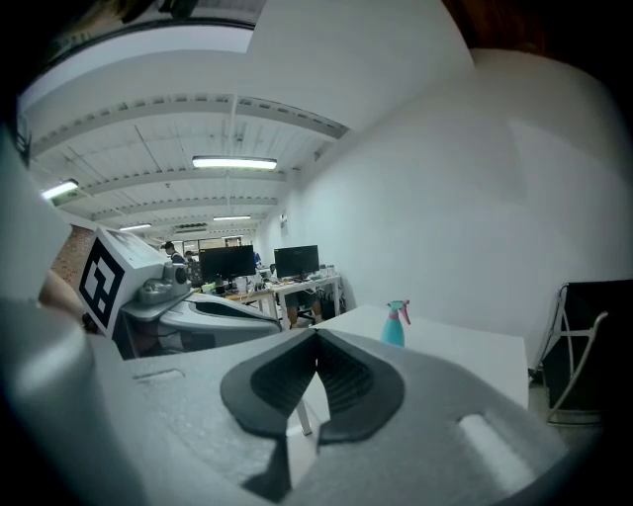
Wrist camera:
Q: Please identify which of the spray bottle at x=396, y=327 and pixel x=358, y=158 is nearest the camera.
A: The spray bottle at x=396, y=327
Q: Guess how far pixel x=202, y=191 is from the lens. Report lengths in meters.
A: 2.93 m
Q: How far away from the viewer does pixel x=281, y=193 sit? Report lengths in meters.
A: 3.27 m
